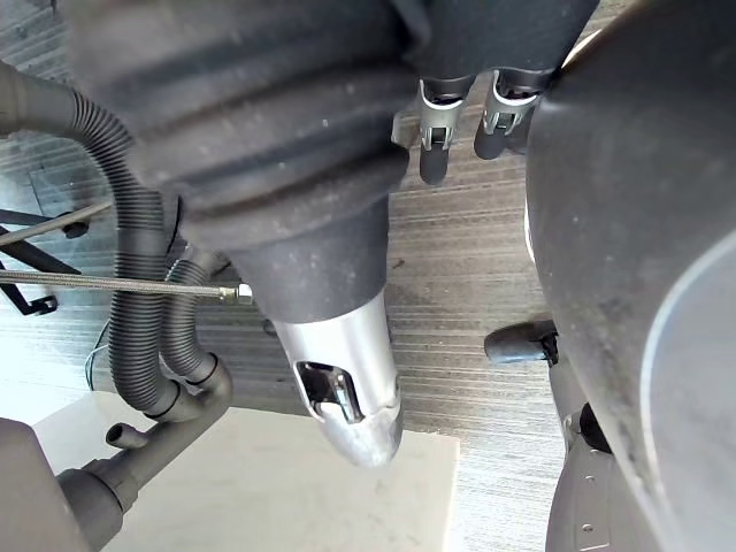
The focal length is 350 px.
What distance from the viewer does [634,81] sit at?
0.215ft

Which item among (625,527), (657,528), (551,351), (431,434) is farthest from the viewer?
(431,434)

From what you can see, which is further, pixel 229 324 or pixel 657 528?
pixel 229 324

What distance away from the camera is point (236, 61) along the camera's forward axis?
0.044m

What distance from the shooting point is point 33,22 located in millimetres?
680

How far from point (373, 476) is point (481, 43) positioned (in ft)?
2.438

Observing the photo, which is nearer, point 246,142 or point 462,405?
point 246,142

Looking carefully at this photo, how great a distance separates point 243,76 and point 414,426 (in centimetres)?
76.3

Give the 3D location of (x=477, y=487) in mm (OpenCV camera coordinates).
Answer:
(249, 414, 729)

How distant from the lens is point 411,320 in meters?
0.676

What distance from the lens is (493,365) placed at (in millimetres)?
660

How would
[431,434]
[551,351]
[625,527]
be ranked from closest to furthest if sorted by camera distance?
[625,527] < [551,351] < [431,434]

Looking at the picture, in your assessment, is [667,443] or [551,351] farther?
[551,351]

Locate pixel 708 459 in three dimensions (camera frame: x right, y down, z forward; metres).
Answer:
(0.072, 0.035, 0.070)

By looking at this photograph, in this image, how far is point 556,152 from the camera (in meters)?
0.092

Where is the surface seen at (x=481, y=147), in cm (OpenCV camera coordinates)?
(5.7, -6.7, 16.4)

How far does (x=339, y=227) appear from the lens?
5.9cm

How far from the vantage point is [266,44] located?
0.142 feet

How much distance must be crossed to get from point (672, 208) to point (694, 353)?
31 millimetres

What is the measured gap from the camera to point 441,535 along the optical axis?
563 mm

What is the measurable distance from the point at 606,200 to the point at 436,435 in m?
0.730

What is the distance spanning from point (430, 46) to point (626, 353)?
81 mm
